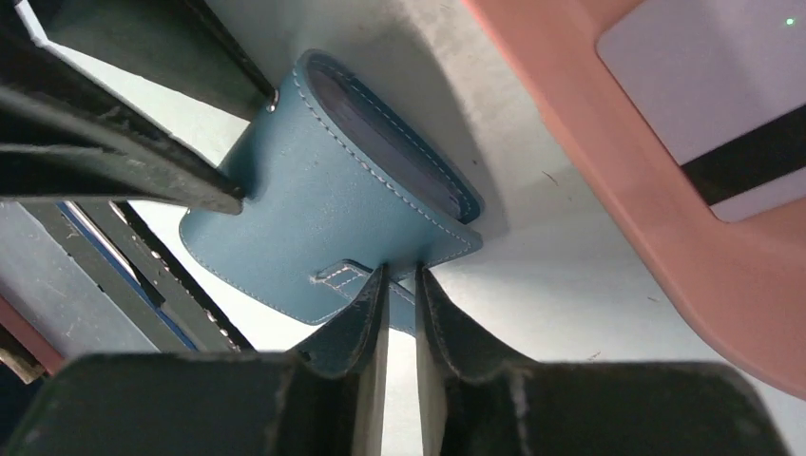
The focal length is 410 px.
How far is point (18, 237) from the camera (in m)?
0.36
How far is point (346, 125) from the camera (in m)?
0.11
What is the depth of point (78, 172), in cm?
11.8
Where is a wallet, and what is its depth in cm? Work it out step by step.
Pixel: (362, 203)
Opposite edges: (239, 140), (413, 271)
Size in pixels = sqrt((413 - 239)^2 + (271 - 140)^2) = 218 px
Physical size: about 6.9 cm
Distance = focal length * physical size / size in pixels = 410 * 6.9 / 218 = 13.0 cm
